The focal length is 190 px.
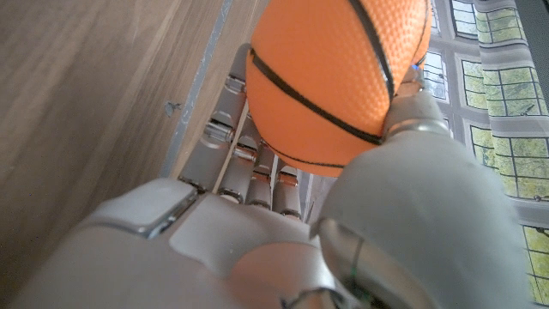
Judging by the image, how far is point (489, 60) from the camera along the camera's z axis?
0.639 meters

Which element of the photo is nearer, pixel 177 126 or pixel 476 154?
pixel 177 126

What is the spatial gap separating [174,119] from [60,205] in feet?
0.406

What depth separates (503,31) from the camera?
66.5 cm

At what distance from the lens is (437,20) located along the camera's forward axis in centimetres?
66.9

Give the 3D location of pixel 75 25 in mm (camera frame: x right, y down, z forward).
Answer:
(-124, -77, 116)

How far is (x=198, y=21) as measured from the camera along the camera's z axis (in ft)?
0.791

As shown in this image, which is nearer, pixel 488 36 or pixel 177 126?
pixel 177 126

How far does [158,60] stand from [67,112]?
9.2 centimetres

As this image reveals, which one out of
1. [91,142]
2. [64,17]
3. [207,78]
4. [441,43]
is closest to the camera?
[64,17]

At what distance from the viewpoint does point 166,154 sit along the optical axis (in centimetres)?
21.7

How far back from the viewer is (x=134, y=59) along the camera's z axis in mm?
159

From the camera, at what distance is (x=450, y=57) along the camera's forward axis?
0.623m

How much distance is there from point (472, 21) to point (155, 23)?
1.011 metres

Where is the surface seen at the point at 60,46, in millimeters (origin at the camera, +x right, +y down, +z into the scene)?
(-127, -62, 111)

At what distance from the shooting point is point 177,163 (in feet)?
0.794

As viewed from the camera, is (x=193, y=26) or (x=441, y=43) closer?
(x=193, y=26)

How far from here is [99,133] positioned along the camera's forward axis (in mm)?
141

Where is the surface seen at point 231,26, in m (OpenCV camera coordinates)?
(-0.083, -0.221, 0.337)

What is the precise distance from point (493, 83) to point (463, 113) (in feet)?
0.611

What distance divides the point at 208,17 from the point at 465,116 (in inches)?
27.90

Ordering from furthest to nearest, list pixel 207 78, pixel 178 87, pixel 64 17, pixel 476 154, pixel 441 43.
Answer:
pixel 441 43, pixel 476 154, pixel 207 78, pixel 178 87, pixel 64 17

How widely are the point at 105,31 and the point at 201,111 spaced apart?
0.484 feet
